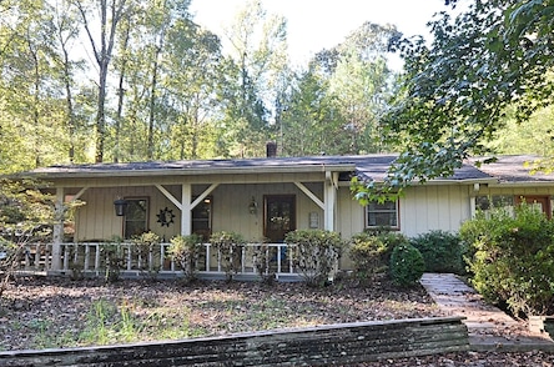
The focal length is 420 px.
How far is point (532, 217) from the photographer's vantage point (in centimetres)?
552

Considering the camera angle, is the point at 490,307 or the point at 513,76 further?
the point at 490,307

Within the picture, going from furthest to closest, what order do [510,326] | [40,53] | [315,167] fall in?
[40,53], [315,167], [510,326]

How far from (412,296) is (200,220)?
6.17m

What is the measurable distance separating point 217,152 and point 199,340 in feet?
68.2

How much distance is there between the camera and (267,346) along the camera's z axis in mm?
4231

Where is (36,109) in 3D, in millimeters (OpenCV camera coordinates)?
(-10194, -3154, 18073)

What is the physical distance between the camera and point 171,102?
23.1m

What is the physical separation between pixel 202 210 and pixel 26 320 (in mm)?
5765

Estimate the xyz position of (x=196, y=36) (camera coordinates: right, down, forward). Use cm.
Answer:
(-444, -810, 2339)

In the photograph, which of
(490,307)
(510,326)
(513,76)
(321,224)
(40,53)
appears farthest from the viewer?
(40,53)

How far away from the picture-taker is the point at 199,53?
23.5m

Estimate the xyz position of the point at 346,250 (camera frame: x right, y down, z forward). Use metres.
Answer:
(1.55, 1.49, 9.39)

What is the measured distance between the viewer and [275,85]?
25.7 m

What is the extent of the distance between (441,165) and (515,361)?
2.09 metres

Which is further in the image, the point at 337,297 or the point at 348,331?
the point at 337,297

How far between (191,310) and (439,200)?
6957 millimetres

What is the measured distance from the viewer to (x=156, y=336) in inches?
196

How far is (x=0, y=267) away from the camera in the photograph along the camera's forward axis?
880cm

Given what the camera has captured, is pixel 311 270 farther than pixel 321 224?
No

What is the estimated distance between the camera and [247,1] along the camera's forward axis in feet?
81.3

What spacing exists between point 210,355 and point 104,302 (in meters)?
3.66

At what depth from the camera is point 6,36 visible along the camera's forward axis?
18386 millimetres
